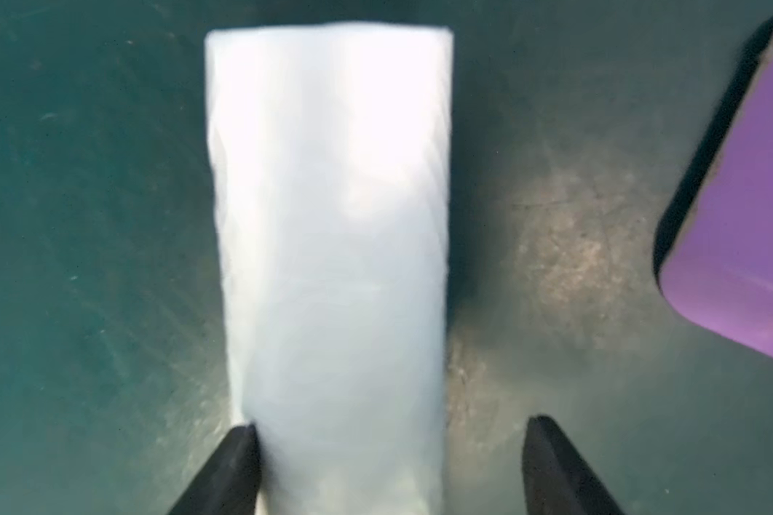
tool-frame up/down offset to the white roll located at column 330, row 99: up 6.5 centimeters
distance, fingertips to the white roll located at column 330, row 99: 6.7 centimeters
